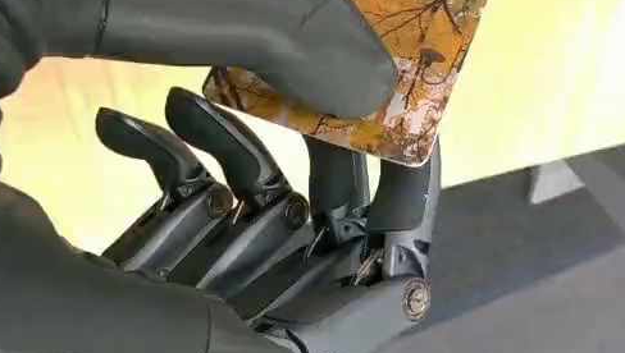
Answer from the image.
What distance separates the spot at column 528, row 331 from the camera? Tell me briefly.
2.01 m.

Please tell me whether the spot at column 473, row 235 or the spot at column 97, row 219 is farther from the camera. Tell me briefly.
Looks like the spot at column 473, row 235.

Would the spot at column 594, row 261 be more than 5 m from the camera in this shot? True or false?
False

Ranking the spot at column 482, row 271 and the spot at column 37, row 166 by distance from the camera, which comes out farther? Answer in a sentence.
The spot at column 482, row 271 is the more distant one.

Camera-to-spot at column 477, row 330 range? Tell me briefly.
1.86 m.

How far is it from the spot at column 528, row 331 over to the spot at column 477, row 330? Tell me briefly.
Best guess: 0.29 m.

